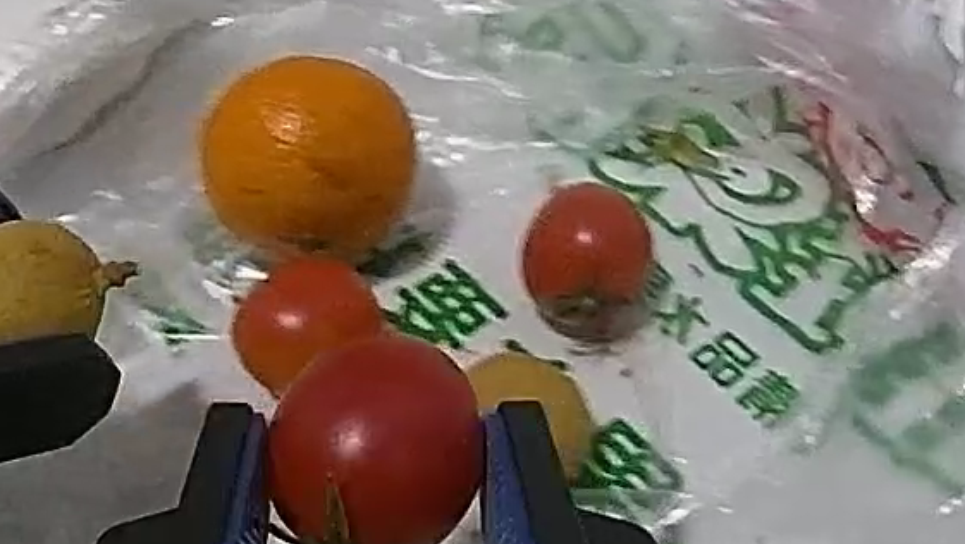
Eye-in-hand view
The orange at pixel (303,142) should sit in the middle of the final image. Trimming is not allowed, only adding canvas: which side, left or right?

left

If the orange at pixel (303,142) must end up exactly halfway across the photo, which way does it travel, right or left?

right

